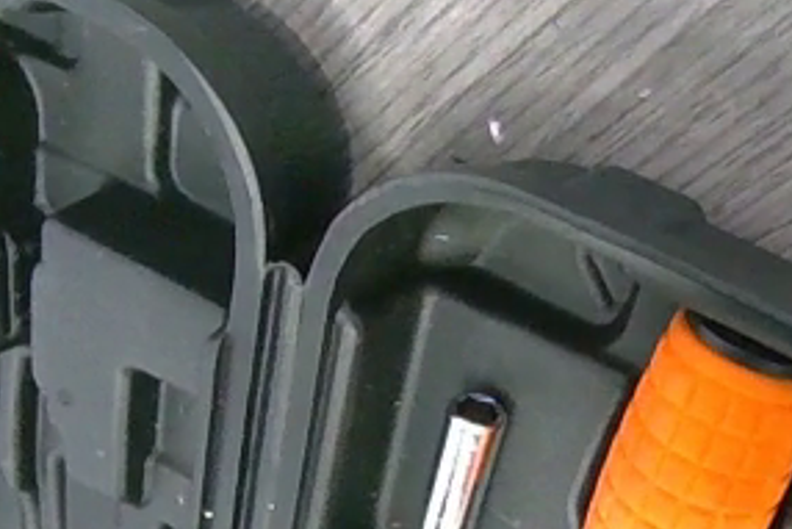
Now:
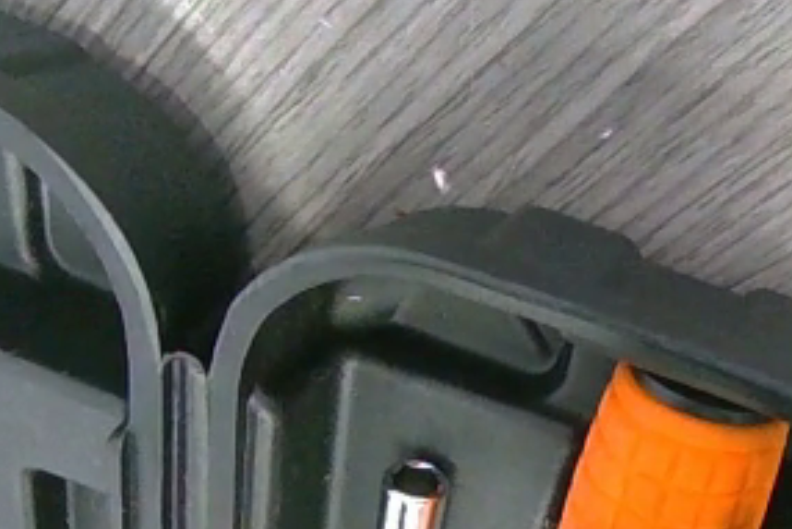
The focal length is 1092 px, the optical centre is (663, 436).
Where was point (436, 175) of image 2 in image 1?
[491, 126]
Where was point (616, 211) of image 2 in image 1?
[651, 165]
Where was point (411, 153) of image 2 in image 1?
[470, 105]
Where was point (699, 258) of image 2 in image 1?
[724, 213]
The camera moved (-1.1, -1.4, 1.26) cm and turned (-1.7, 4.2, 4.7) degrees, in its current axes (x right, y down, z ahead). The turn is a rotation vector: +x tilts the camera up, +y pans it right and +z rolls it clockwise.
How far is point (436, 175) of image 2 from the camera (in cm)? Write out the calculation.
Same point in image 1: (491, 126)
Lens distortion: small
Without the rotation = (491, 126) rotated by (1.7, -4.2, -4.7) degrees = (379, 105)
Shift in y = 105 - 175 = -70 px
Pixels from centre = 105 - 436 = -331 px
Depth = (focal length × move down - pixels from centre × move ahead) / shift = (1092 × (-1.4) - (-331) × 1.26) / (-70) = (-1528.8 - (-417.06)) / (-70) = -1111.74 / (-70) = 15.9 cm
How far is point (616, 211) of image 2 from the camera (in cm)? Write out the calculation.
Same point in image 1: (651, 165)
Lens distortion: small
Without the rotation = (651, 165) rotated by (1.7, -4.2, -4.7) degrees = (547, 134)
Shift in y = 134 - 211 = -77 px
Pixels from centre = 134 - 436 = -302 px
Depth = (focal length × move down - pixels from centre × move ahead) / shift = (1092 × (-1.4) - (-302) × 1.26) / (-77) = (-1528.8 - (-380.52)) / (-77) = -1148.28 / (-77) = 14.9 cm
